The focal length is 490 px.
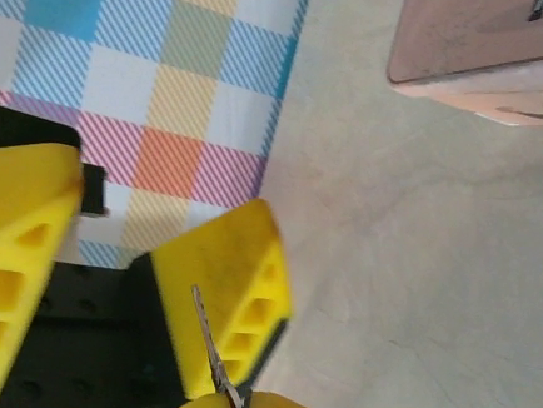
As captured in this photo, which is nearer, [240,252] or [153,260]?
[240,252]

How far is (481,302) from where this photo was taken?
30.0 centimetres

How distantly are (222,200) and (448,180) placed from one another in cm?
44.2

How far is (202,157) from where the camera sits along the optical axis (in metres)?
0.723

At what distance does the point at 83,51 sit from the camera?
2.109 ft

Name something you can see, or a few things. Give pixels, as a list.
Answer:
- key (213, 349)

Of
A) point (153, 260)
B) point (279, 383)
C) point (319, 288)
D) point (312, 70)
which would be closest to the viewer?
point (153, 260)

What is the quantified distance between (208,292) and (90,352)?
0.049 m

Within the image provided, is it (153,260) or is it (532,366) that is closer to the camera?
(153,260)

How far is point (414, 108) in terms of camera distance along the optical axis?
0.402 meters

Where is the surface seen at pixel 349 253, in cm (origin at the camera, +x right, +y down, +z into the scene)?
(6.9, 4.4, 44.1)

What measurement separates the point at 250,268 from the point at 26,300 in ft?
0.197

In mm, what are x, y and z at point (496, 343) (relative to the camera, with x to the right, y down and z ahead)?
(127, 80, 284)

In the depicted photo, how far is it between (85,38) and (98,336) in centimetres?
57.4

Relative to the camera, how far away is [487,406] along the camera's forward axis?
0.278 m

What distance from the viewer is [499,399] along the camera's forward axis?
0.272 meters

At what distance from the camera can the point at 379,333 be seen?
37.8 centimetres

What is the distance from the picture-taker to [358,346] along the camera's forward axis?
15.75 inches
